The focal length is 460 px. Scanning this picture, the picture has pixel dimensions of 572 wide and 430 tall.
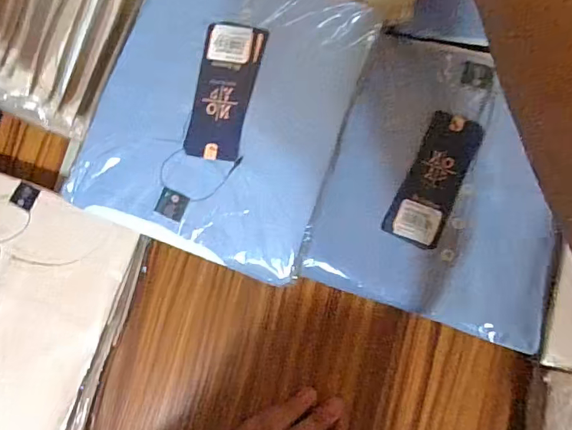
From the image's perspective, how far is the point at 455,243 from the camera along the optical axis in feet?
1.400

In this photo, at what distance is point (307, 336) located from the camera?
1.456ft

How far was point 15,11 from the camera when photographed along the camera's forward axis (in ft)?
0.897

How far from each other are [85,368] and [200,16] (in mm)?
337

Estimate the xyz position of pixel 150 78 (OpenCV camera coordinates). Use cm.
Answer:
(-11.7, -11.8, 38.2)

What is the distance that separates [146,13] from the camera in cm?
39.1

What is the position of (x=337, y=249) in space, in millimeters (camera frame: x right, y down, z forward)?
(45, 31, 435)

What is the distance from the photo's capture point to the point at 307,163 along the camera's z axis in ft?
1.230

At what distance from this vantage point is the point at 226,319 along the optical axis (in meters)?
0.455

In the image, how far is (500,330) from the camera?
429mm

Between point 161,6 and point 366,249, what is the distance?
0.285 metres

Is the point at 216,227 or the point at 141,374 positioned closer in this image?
the point at 216,227

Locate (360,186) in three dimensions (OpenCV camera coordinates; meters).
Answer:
(0.066, -0.027, 0.431)

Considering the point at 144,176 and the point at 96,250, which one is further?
the point at 96,250

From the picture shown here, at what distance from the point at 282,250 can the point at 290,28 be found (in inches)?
7.42

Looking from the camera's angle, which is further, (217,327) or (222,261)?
(217,327)

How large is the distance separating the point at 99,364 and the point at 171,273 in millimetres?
110

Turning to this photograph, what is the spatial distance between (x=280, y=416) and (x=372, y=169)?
23.9 centimetres

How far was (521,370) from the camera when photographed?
1.397 feet

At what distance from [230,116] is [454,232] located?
22.0cm

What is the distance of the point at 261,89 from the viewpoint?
1.251 feet
